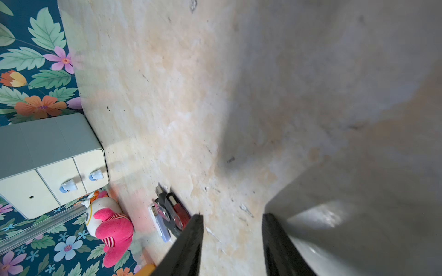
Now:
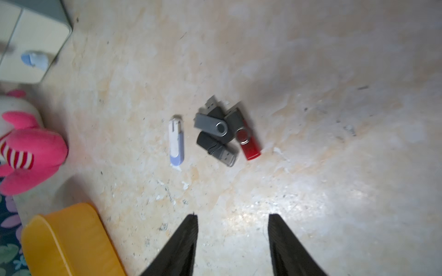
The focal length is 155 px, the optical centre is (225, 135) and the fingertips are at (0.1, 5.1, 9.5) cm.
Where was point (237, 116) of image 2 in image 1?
[169, 204]
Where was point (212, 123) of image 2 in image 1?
[161, 211]
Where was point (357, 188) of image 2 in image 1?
out of view
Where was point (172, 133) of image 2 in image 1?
[153, 217]
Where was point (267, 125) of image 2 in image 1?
[193, 206]
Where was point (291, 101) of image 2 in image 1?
[194, 182]
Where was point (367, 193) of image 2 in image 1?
out of view
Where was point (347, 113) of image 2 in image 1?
[234, 191]
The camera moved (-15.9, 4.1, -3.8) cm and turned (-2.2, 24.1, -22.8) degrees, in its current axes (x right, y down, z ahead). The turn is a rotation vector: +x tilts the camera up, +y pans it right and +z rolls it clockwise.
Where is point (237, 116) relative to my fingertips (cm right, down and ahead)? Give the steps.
In image 1: (169, 204)
Lens distortion: small
Corrected for the turn = (169, 204) rotated by (2.2, -24.1, 22.8) degrees = (46, 168)
Parallax in x = 46 - 237 = -191 px
Pixels from centre = 46 - 225 = -179 px
Depth = (focal length × move right - pixels from centre × move ahead) / parallax = (155 × (-15.9) - (-179) × (-3.8)) / (-191) = (-2464.5 - 680.2) / (-191) = -3144.7 / (-191) = 16.5 cm
Right of the camera ≈ 1.3 cm
Down from the camera ≈ -1.8 cm
From the fingertips = (right, down, depth) - fingertips = (1.3, -1.8, 16.5) - (0.1, 5.1, 9.5) = (1.2, -6.9, 7.0) cm
Between the fingers? no
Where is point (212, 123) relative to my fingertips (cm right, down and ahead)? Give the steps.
In image 1: (161, 211)
Lens distortion: small
Corrected for the turn = (161, 211) rotated by (2.2, -24.1, 22.8) degrees = (27, 174)
Parallax in x = 27 - 212 = -185 px
Pixels from centre = 27 - 225 = -198 px
Depth = (focal length × move right - pixels from centre × move ahead) / parallax = (155 × (-15.9) - (-198) × (-3.8)) / (-185) = (-2464.5 - 752.4) / (-185) = -3216.9 / (-185) = 17.4 cm
Right of the camera ≈ -1.4 cm
Down from the camera ≈ -1.2 cm
From the fingertips = (right, down, depth) - fingertips = (-1.4, -1.2, 17.4) - (0.1, 5.1, 9.5) = (-1.5, -6.3, 7.9) cm
Between the fingers? no
